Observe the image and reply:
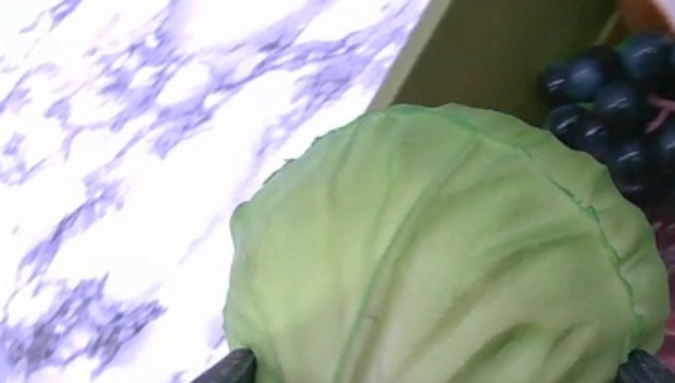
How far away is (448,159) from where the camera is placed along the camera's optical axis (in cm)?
13.3

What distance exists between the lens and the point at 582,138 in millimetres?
274

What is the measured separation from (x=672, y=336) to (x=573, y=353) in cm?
20.7

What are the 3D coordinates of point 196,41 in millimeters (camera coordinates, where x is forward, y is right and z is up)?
(543, -90, 98)

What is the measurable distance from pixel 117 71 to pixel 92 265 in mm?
136

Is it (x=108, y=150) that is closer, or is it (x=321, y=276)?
(x=321, y=276)

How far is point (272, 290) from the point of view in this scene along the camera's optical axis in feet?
0.44

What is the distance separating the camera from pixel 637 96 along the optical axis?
0.816ft

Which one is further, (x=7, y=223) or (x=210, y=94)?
(x=7, y=223)

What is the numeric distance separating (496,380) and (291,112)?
0.38 m

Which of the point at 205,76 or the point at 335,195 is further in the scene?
the point at 205,76

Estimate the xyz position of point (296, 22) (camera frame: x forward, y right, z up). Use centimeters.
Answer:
(50.4, -2.3, 10.5)

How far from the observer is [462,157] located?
133 mm

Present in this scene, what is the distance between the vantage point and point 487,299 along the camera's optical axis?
122mm

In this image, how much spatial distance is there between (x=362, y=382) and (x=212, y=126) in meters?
0.41

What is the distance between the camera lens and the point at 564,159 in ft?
0.44

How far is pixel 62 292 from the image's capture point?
1.824 ft

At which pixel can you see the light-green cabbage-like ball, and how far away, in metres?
(446, 283), 0.123 metres
